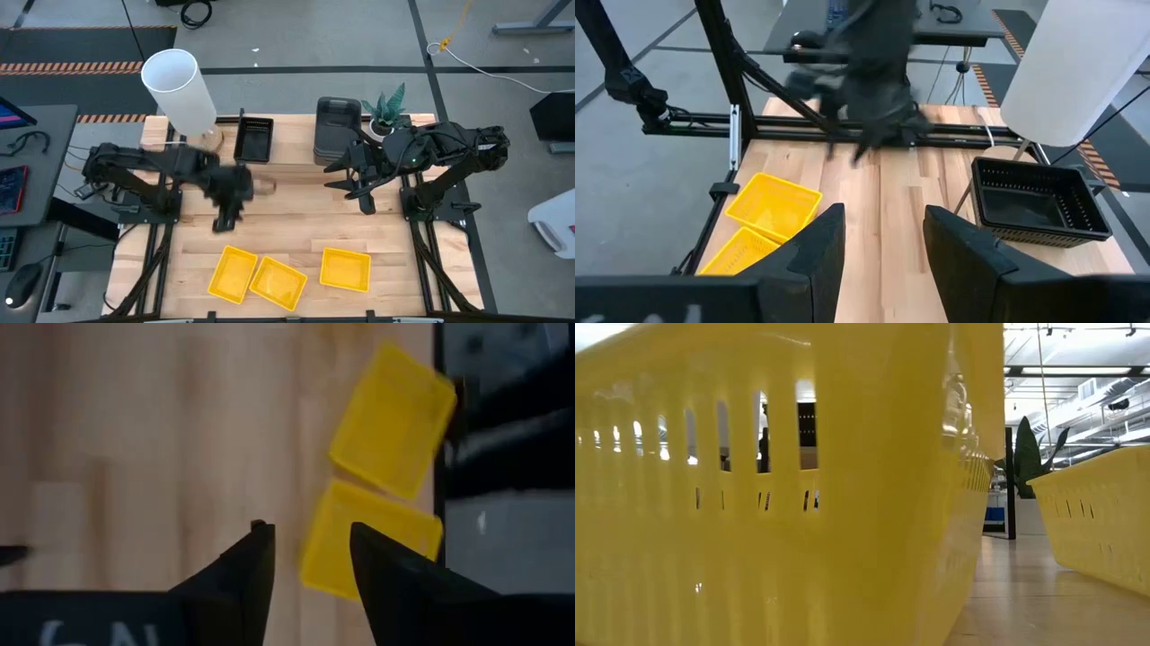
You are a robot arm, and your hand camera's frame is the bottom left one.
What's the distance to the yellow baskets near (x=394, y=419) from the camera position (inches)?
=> Approx. 15.9 inches.
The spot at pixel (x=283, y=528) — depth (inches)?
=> Approx. 14.7 inches.
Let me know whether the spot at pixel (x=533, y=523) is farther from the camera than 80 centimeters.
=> Yep.
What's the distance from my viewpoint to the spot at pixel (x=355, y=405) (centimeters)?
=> Approx. 39.8 centimeters.
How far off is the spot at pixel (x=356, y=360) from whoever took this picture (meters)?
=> Approx. 0.411 meters.
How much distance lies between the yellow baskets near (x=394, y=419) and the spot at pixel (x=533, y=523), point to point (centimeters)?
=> Approx. 139.5 centimeters.
